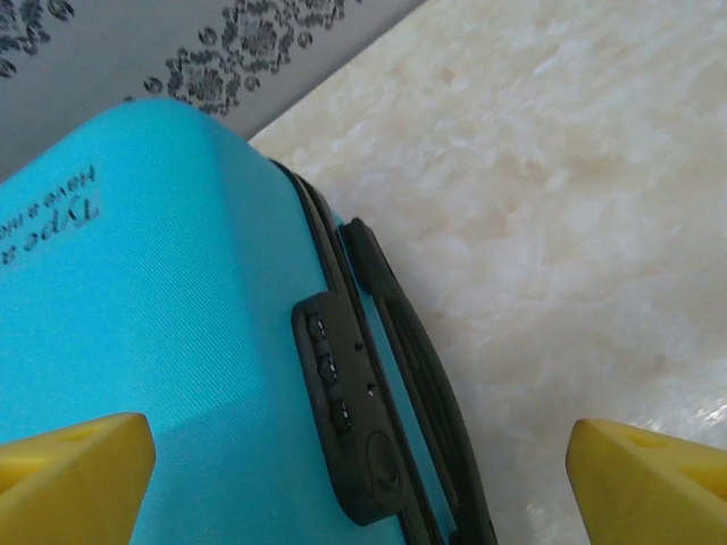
I need to move sideways to line up with the black combination lock at (347, 410), and the move is 0.4 cm to the left.
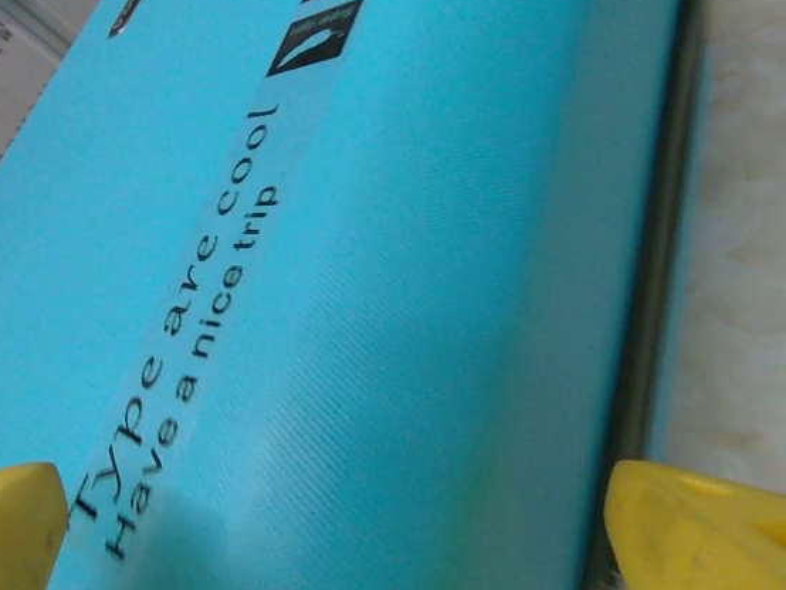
I need to move sideways to line up with the printed shell at (305, 288), and the move is 0.6 cm to the left.
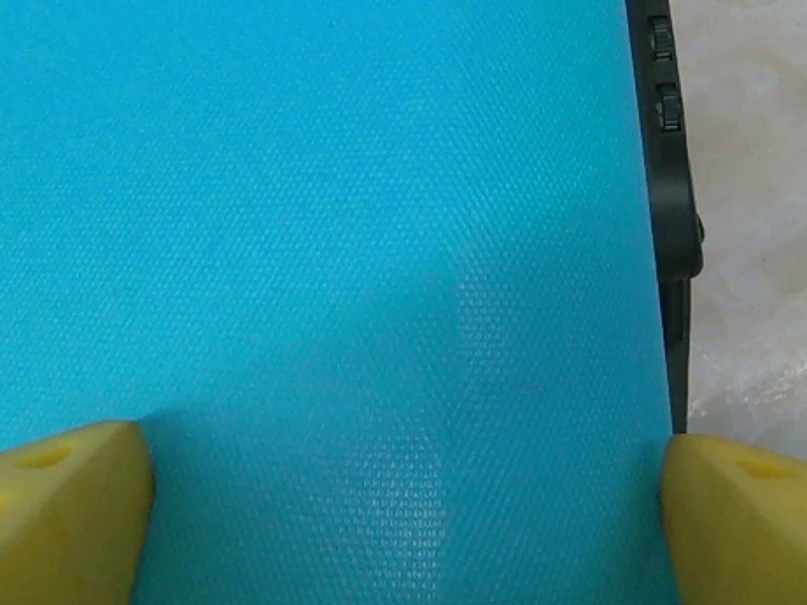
I need to move sideways to line up with the blue shell at (291, 140), and the move is 1.9 cm to the left.
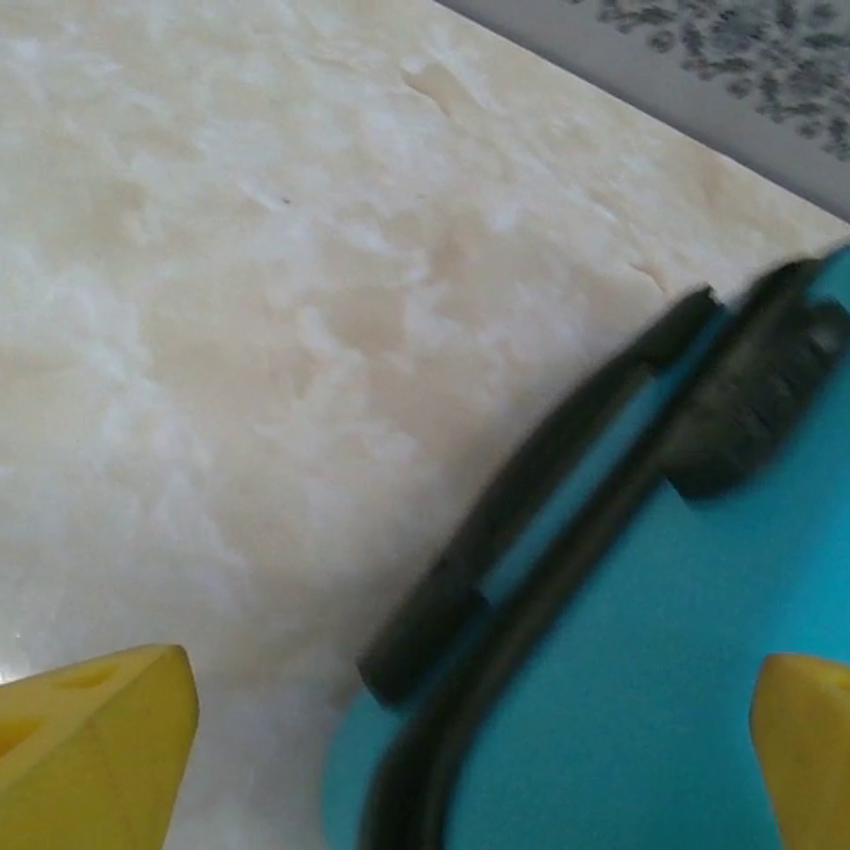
I need to move sideways to line up with the black bar at (525, 514), and the move is 1.6 cm to the right.
